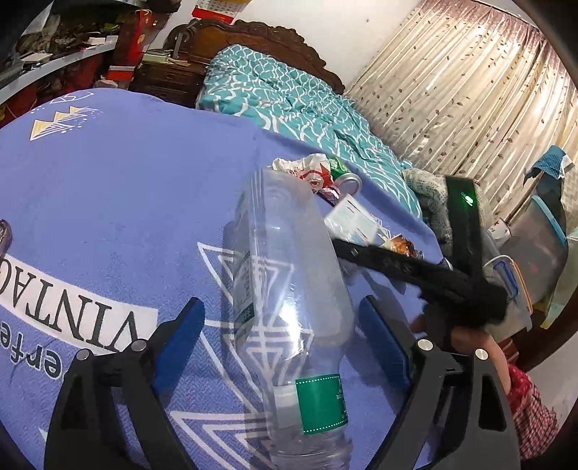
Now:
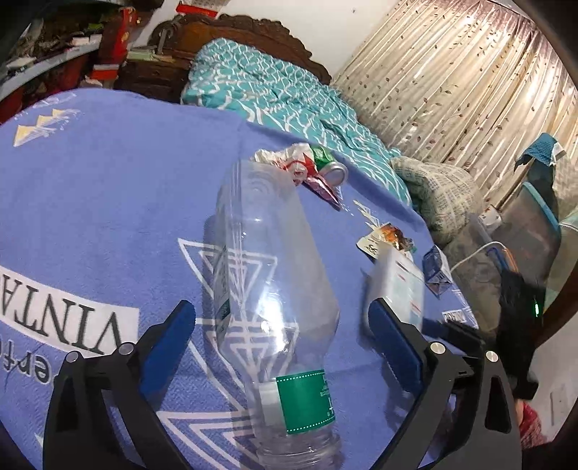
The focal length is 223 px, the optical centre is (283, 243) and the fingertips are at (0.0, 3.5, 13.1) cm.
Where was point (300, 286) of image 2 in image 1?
[317, 293]
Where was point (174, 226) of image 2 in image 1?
[193, 231]
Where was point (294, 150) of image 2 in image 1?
[311, 160]
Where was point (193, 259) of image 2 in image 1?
[212, 263]
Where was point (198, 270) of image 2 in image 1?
[216, 274]
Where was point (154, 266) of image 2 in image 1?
[173, 268]
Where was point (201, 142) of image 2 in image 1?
[219, 149]
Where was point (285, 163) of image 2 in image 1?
[302, 173]
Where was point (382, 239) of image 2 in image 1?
[393, 250]
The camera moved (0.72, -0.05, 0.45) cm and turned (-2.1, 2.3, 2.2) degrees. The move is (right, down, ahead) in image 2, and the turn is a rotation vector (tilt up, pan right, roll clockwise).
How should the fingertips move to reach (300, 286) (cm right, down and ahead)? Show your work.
Same point in image 1: (317, 293)
Lens distortion: too large to triangulate
Depth by eye ≈ 12.1 cm
Right of the camera = (x - centre x) · depth / focal length = (300 - 283) · 12.1 / 223 = 0.9 cm
Down from the camera = (y - centre y) · depth / focal length = (286 - 243) · 12.1 / 223 = 2.3 cm
Offset = (right, down, depth) - fingertips = (0.9, 2.3, 12.1) - (0.0, 3.5, 13.1) = (0.9, -1.2, -1.0) cm
If I closed now, would that point be between the fingertips? maybe
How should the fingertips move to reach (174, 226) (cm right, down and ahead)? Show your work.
Same point in image 1: (193, 231)
Lens distortion: small
Corrected for the turn = (193, 231) rotated by (2.1, -2.3, -2.2) degrees = (182, 226)
Shift in x = 182 - 174 = 8 px, too small to triangulate
Depth by eye ≈ 16.5 cm
Right of the camera ≈ -8.9 cm
Down from the camera ≈ -1.4 cm
Offset = (right, down, depth) - fingertips = (-8.9, -1.4, 16.5) - (0.0, 3.5, 13.1) = (-8.9, -4.9, 3.4) cm
If I closed now, would that point be between the fingertips? no
